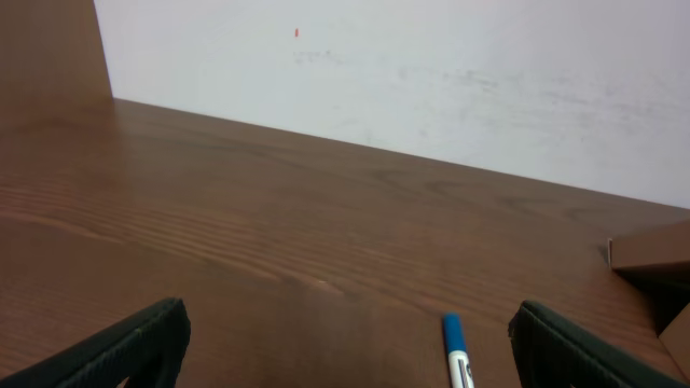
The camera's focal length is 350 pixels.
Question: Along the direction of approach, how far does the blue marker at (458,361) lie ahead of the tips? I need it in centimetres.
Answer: ~10.9 centimetres

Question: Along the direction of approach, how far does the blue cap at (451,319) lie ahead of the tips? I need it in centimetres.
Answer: ~15.1 centimetres

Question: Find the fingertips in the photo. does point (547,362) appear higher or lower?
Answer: lower

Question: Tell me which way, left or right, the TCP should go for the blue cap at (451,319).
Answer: right

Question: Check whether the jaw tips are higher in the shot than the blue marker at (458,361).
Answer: yes

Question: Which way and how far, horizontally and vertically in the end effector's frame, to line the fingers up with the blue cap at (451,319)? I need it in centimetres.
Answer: right 8.9 centimetres, down 15.5 centimetres

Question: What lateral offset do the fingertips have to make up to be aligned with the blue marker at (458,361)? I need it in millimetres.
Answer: right 84 millimetres

